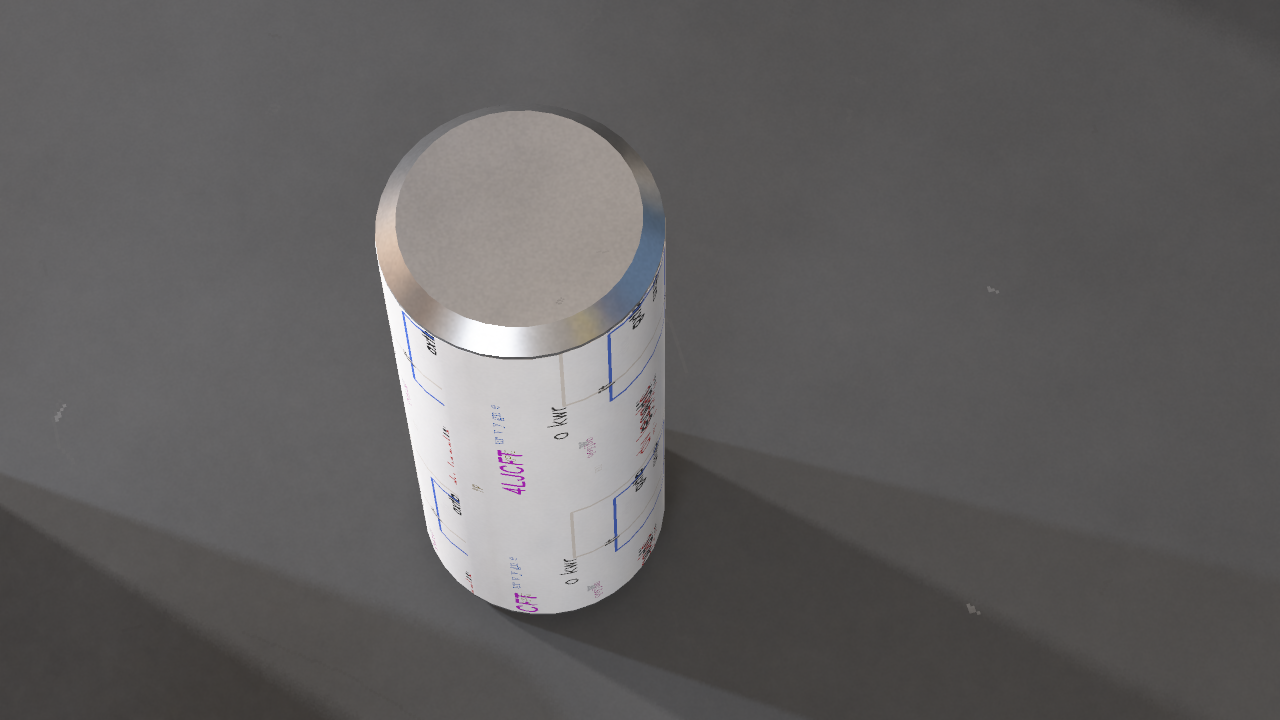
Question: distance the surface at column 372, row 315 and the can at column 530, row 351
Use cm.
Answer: about 15.7 cm

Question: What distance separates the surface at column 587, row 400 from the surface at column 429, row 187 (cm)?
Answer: about 5.0 cm

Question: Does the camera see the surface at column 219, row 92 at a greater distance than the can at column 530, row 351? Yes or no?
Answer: yes

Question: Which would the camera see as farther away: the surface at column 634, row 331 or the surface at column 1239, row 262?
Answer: the surface at column 1239, row 262

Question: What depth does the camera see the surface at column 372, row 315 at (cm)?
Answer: about 66.2 cm

